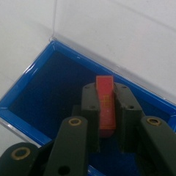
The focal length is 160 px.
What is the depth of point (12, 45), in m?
0.166
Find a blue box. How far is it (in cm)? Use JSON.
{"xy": [45, 88], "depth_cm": 13.4}
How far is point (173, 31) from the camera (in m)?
0.183
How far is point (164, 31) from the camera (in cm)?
18.2
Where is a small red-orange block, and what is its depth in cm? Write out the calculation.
Pixel: (105, 106)
Endpoints: (104, 75), (107, 136)
Apparent size = √((107 - 104)² + (136 - 75)²) = 61 px
Physical size ≈ 3.9 cm
Depth = focal length × physical size / apparent size = 160 × 3.9 / 61 = 10.2 cm
